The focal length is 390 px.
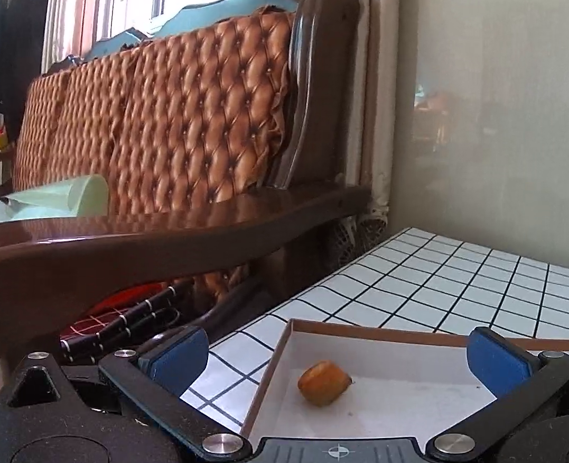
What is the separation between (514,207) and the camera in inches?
21.19

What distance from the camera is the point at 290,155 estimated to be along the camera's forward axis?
55.2 cm

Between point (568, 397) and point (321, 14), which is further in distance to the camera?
point (321, 14)

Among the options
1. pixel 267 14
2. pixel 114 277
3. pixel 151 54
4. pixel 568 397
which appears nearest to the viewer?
pixel 568 397

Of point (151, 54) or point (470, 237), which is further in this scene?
point (151, 54)

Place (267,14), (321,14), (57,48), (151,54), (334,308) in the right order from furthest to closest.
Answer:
(57,48) > (151,54) > (267,14) > (321,14) > (334,308)

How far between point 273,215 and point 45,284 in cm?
26.4

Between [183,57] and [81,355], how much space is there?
546 mm

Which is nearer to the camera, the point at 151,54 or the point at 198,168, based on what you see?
the point at 198,168

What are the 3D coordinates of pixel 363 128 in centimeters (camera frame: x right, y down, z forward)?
(12.8, -17.0, 63.1)

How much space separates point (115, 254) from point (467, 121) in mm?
532

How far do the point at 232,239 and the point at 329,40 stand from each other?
1.123 ft

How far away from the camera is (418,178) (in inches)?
25.06

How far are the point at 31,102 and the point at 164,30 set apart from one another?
37.87 inches

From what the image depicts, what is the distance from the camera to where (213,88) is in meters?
0.624

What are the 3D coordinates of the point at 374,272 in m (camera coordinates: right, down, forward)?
(0.108, 0.049, 0.465)

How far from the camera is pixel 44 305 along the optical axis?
248 mm

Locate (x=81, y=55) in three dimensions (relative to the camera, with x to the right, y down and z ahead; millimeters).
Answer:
(-932, -771, 1475)

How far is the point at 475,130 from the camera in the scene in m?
0.554

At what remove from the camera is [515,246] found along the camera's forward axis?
0.547 meters

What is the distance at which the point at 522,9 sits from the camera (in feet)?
1.482

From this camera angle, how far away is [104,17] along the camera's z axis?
1491 millimetres

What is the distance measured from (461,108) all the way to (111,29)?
1.639m
